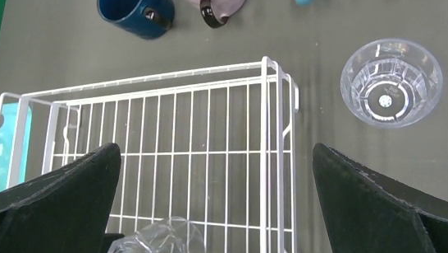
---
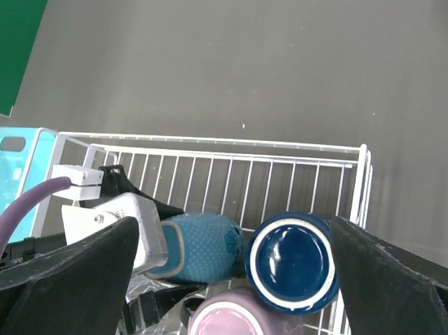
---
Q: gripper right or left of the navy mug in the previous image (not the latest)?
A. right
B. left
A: A. right
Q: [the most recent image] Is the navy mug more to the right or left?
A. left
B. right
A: B. right
